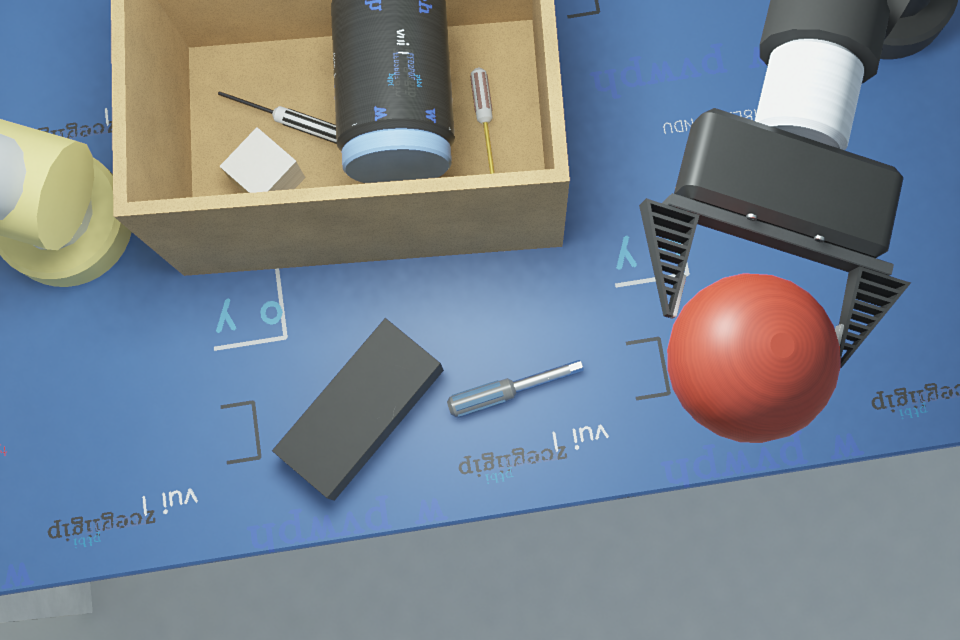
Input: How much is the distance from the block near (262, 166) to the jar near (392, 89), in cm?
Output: Looks like 15.4 cm.
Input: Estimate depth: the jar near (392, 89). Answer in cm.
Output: The jar near (392, 89) sits about 84.5 cm away.
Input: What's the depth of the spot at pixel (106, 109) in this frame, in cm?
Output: 101.0 cm.
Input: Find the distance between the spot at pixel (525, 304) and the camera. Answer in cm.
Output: It's roughly 96.5 cm from the lens.
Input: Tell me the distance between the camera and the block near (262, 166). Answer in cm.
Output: 94.8 cm.
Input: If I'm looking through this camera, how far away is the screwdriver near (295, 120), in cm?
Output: About 98.5 cm.
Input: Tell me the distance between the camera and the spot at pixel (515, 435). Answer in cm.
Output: Maybe 94.6 cm.
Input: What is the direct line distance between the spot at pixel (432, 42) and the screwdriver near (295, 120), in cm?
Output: About 16.7 cm, straight-line.
